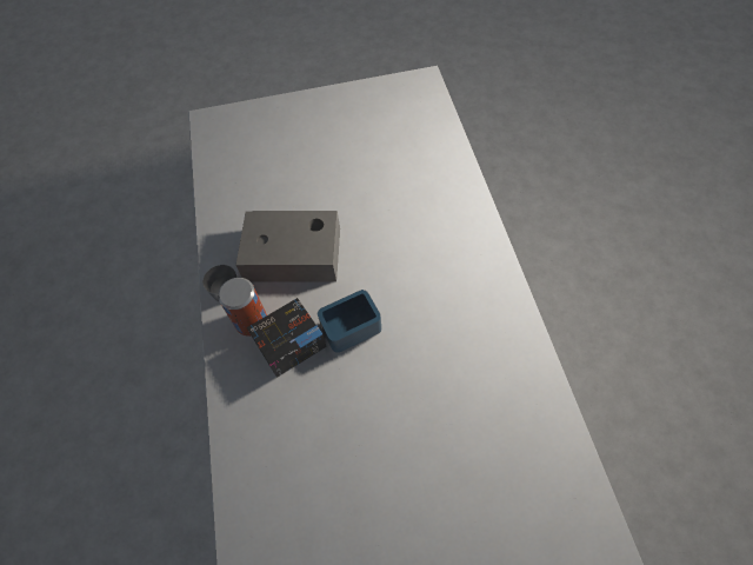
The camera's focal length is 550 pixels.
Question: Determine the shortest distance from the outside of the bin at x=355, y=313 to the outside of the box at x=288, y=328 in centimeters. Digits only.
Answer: 0.7

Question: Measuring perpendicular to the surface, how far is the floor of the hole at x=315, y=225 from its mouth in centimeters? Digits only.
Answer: 2.2

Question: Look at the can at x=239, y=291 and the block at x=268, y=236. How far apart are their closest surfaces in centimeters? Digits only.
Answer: 6.0

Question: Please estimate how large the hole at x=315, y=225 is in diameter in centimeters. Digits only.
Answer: 3.3

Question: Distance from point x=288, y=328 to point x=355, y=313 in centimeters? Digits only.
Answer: 14.1

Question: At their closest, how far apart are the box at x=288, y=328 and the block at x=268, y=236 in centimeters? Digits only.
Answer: 6.9

